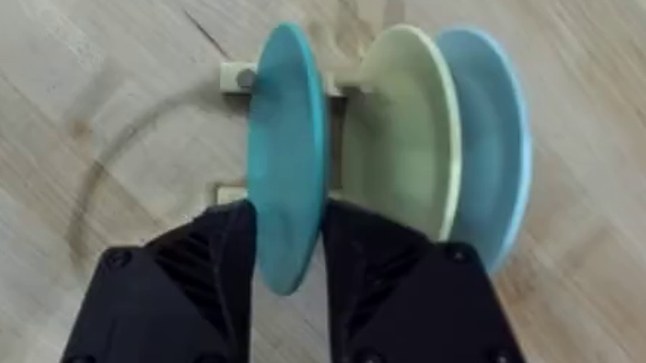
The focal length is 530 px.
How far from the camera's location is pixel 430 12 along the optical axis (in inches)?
11.59

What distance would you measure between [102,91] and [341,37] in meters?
0.131

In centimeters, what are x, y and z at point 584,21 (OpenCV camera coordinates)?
(14.5, -9.0, 30.8)

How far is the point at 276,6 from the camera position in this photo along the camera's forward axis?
0.923 feet

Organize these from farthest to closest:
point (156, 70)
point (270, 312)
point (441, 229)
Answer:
1. point (270, 312)
2. point (156, 70)
3. point (441, 229)

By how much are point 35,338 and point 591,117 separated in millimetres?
341

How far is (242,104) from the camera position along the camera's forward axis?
0.287 meters

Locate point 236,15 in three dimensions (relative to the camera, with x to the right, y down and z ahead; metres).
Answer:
(-0.046, -0.088, 0.279)

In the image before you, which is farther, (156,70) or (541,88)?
(541,88)

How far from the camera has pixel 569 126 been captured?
31.7 centimetres

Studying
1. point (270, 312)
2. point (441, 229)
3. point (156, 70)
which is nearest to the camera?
point (441, 229)

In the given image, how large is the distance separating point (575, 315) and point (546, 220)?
0.064m

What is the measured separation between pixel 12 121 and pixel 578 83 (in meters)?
0.312

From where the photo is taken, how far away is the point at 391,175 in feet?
0.763

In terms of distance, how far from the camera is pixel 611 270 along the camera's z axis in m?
0.336

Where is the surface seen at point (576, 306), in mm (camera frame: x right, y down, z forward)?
(153, 76, 336)

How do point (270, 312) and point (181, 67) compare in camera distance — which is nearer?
point (181, 67)

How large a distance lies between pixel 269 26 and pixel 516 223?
0.541ft

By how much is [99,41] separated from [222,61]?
64 mm

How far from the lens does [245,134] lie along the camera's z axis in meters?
0.290

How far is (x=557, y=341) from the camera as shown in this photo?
338mm

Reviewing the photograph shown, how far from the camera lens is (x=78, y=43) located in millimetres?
269
